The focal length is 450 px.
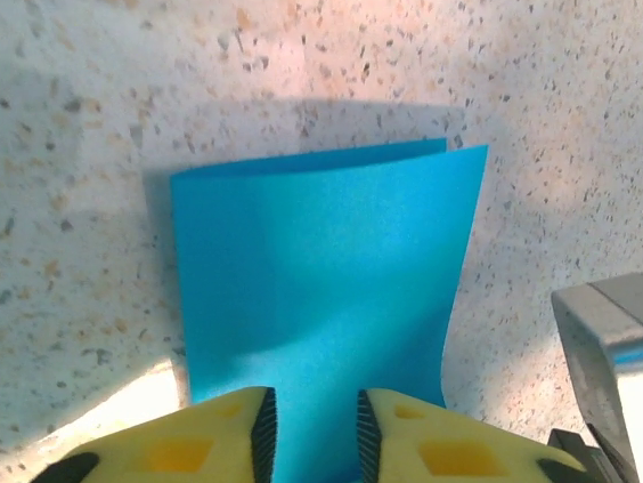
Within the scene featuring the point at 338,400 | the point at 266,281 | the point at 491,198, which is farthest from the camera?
the point at 491,198

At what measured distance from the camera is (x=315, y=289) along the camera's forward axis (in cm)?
11.8

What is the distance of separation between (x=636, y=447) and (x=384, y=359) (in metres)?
0.065

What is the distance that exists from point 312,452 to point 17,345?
8.7 centimetres

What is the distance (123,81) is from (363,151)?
0.063 metres

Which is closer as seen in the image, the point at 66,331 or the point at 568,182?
the point at 66,331

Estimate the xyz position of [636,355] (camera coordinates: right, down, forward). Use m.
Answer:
(0.065, 0.023, 0.091)

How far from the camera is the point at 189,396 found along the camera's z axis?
0.352 ft

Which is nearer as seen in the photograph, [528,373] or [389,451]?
[389,451]

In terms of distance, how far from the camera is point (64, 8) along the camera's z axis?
0.077 meters

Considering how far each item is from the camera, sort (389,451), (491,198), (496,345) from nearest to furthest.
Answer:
(389,451) < (491,198) < (496,345)

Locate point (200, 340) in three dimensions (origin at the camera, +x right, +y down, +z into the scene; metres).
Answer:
(-0.029, 0.023, 0.104)

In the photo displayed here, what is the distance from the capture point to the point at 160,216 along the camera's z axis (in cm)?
9.5

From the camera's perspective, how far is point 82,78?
81 millimetres

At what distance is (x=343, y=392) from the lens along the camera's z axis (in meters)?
0.133

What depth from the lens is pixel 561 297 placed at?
120 mm

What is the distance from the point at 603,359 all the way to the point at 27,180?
0.124 m

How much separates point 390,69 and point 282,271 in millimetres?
63

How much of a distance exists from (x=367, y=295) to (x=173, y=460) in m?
0.072

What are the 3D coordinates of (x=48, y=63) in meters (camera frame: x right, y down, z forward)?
(-0.049, -0.032, 0.077)

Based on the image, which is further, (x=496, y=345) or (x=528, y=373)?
(x=528, y=373)

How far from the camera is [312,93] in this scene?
11.0 cm

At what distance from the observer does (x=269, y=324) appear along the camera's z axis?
4.42 inches
